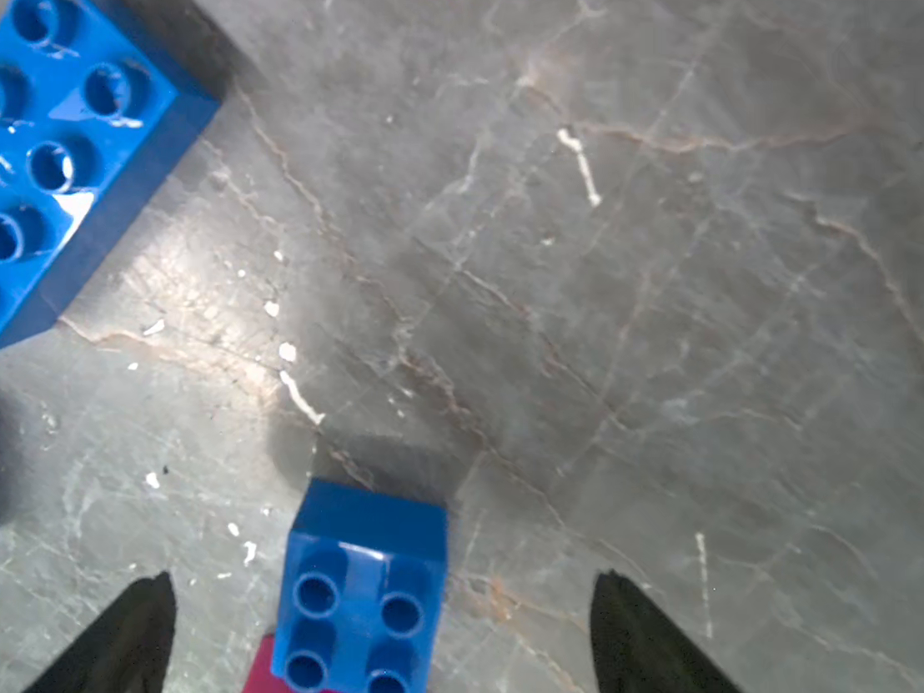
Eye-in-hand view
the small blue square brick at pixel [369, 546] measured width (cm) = 3.0
